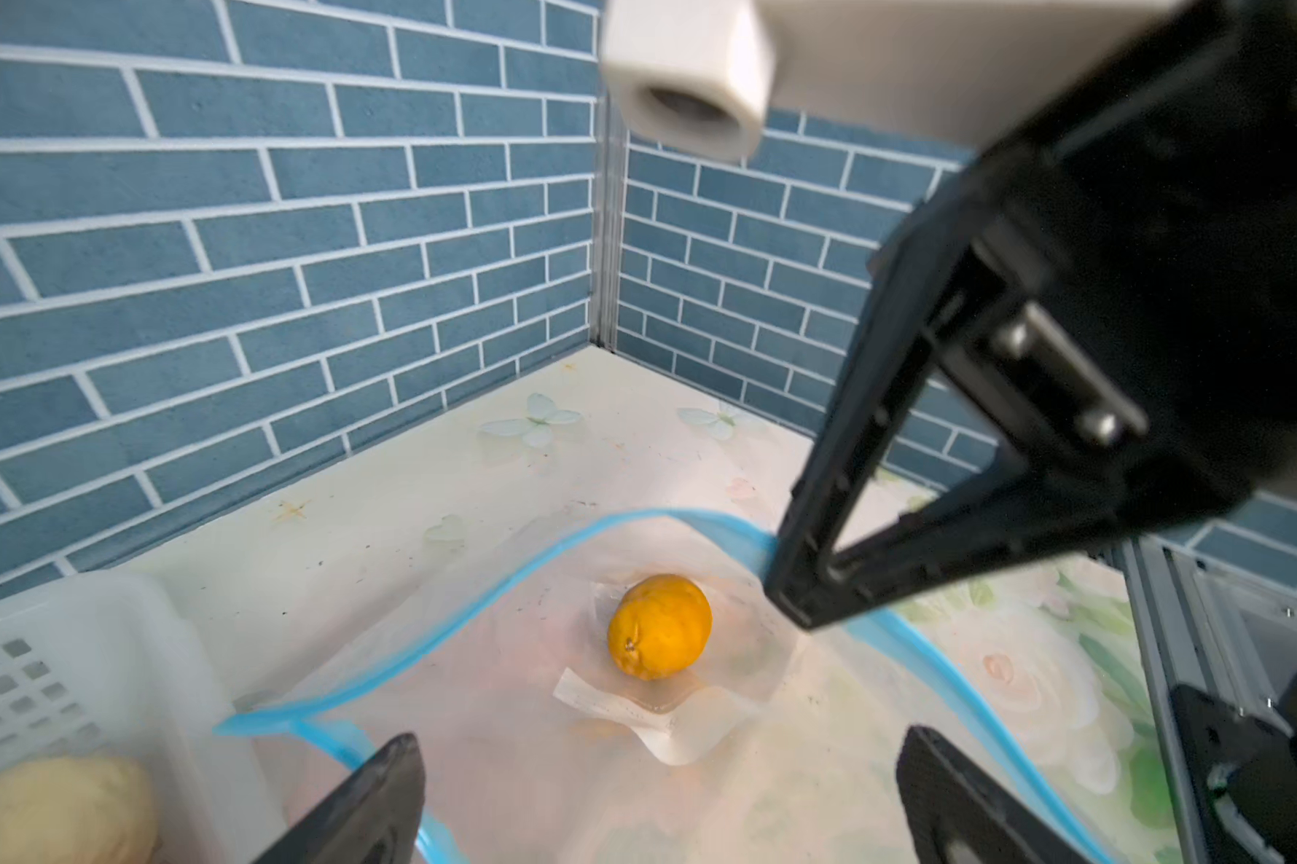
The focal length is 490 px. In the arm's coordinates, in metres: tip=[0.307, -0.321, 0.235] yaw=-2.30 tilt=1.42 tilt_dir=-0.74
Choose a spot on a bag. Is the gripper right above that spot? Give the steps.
Bag: pixel (739, 759)
Spot straight below the gripper: below the picture
Offset right in the picture ≈ 0.083 m
Offset up in the picture ≈ 0.110 m
Picture right, in the arm's axes = (cos(yaw), sin(yaw)) = (cos(-2.30), sin(-2.30)) = (-0.666, -0.746)
Picture up, in the arm's axes = (-sin(yaw), cos(yaw)) = (0.746, -0.666)
Move = offset right × picture right + offset up × picture up = 0.083 × (-0.666, -0.746) + 0.110 × (0.746, -0.666) = (0.027, -0.135) m
Goal = tip + move = (0.307, -0.321) + (0.027, -0.135) = (0.334, -0.456) m
Distance to move = √(0.027² + (-0.135)²) = 0.138 m
Lined up (within 0.02 m)? 0.138 ≥ 0.02, so no
